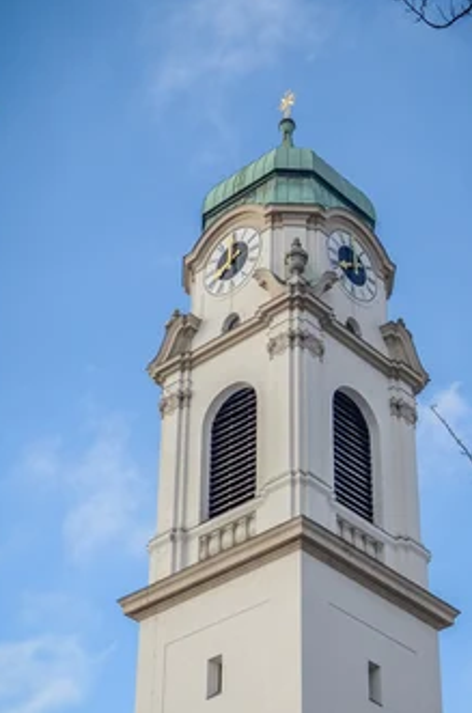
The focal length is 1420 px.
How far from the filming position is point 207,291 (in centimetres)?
4540

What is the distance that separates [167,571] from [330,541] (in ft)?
17.5

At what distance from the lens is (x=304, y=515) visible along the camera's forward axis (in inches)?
1357

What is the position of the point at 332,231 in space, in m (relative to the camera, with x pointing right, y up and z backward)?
(3.12, 4.00, -45.74)

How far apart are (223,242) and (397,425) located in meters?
9.08

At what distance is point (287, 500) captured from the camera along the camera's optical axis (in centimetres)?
3589

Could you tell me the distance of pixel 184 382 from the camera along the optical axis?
4257 centimetres

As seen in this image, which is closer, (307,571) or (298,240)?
(307,571)

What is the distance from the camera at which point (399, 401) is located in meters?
42.3

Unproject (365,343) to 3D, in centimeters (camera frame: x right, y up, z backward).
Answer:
(389, 39, -4257)

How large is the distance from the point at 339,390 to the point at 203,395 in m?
4.11

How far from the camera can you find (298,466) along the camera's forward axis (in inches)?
1440

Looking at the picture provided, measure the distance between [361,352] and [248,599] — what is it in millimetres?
10351

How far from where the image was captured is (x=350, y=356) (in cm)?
4206

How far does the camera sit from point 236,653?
112 feet

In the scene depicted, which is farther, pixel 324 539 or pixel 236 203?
pixel 236 203

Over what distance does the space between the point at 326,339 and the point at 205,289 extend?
227 inches

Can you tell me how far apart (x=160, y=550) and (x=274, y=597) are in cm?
538

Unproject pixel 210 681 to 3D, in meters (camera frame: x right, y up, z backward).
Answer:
(-0.65, -8.01, -34.44)

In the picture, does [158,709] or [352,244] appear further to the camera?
[352,244]

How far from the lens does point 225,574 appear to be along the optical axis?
35840mm
